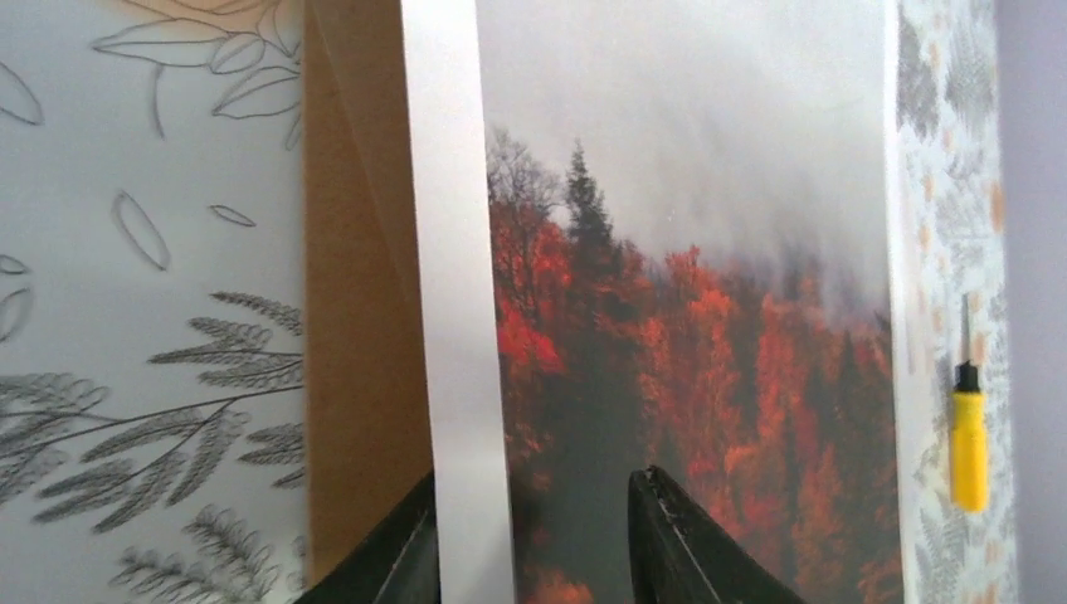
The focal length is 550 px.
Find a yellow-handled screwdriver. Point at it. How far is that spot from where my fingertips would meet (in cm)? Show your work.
Where the fingertips would meet: pixel (546, 497), depth ≈ 9.5 cm
Yellow-handled screwdriver: pixel (968, 399), depth ≈ 35.9 cm
Ahead = object depth - fingertip depth = 35.9 - 9.5 = 26.4 cm
Right of the fingertips ≈ 28.6 cm
Down from the fingertips ≈ 3.2 cm
Straight-line distance = √(ahead² + right² + down²) = √(26.4² + 28.6² + 3.2²) = 39.1 cm
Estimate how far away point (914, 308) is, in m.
0.325
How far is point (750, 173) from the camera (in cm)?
20.1
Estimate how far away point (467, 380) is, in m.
0.109
